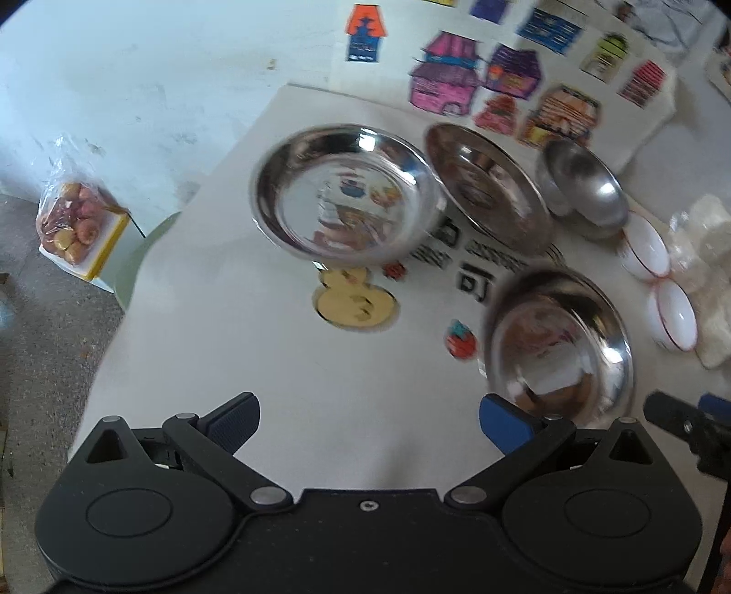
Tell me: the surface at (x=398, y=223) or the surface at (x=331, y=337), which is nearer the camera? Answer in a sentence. The nearer to the camera, of the surface at (x=398, y=223) and the surface at (x=331, y=337), is the surface at (x=331, y=337).
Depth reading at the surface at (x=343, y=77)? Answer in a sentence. The surface at (x=343, y=77) lies at roughly 13.8 in from the camera.
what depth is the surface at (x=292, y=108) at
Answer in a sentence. The surface at (x=292, y=108) sits 14.1 in from the camera.
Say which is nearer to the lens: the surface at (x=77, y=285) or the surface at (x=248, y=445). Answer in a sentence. In the depth comparison of the surface at (x=77, y=285) and the surface at (x=248, y=445), the closer one is the surface at (x=248, y=445).
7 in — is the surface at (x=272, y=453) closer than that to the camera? No.
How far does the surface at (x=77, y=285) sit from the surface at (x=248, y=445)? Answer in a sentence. The estimated distance from the surface at (x=77, y=285) to the surface at (x=248, y=445) is 47.5 in.
